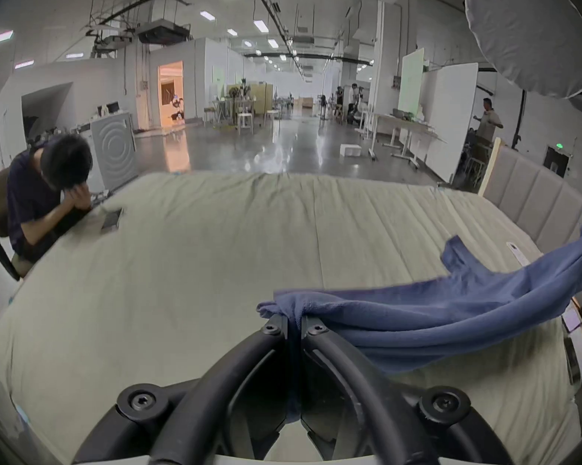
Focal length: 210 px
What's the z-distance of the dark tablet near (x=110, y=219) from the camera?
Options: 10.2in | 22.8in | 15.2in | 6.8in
22.8in
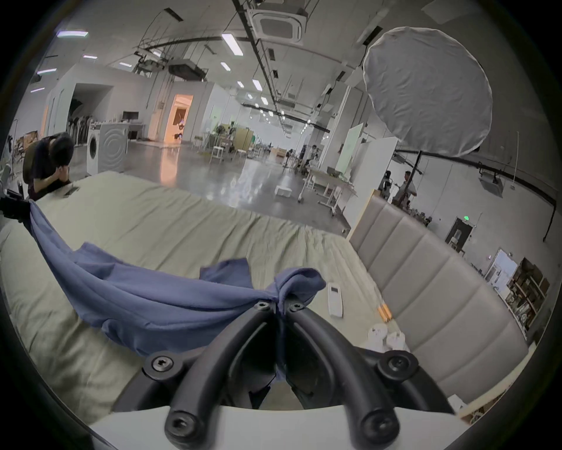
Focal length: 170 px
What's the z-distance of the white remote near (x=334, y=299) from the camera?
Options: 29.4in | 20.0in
20.0in
